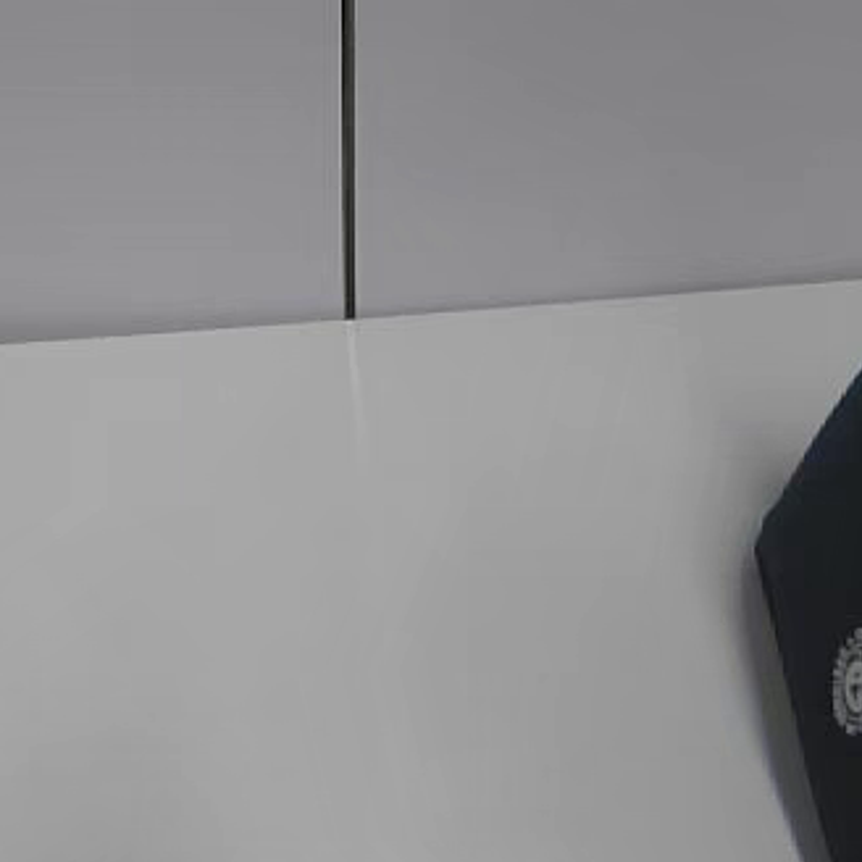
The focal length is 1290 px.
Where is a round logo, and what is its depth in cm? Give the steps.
Position in the image: (858, 676)
Edges: (858, 629), (858, 734)
Apparent span = 734 - 629 = 105 px
True span ~ 3.2 cm
Depth = focal length * true span / apparent span = 1290 * 3.2 / 105 = 39.3 cm
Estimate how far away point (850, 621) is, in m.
0.395
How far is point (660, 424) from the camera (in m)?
0.555
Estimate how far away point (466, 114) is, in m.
0.601
